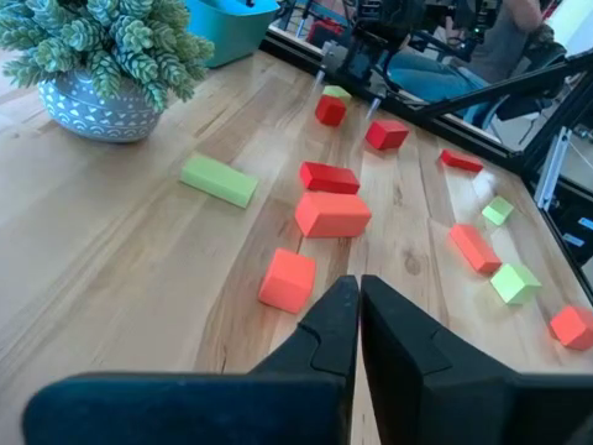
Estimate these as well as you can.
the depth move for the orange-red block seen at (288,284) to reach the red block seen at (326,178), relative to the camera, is farther
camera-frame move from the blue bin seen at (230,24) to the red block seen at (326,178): 0.120 meters to the right, 0.202 meters down and 0.076 meters back
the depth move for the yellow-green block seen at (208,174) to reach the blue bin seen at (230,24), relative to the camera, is farther
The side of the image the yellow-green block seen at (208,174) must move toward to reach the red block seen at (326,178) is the right.
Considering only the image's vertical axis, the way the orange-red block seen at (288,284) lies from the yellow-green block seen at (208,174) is down.
